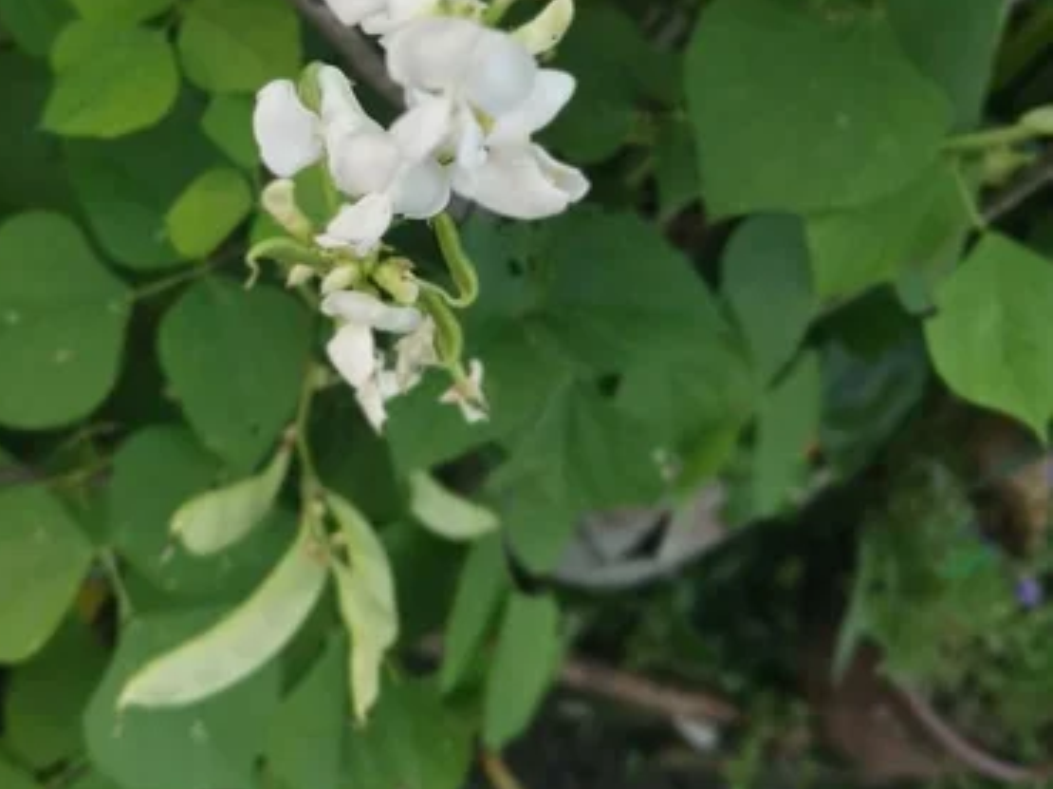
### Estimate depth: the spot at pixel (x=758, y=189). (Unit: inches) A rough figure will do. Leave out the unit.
25

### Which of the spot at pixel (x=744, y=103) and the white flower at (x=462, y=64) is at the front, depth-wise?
white flower at (x=462, y=64)

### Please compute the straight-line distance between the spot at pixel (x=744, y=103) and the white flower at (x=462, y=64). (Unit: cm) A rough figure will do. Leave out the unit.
29

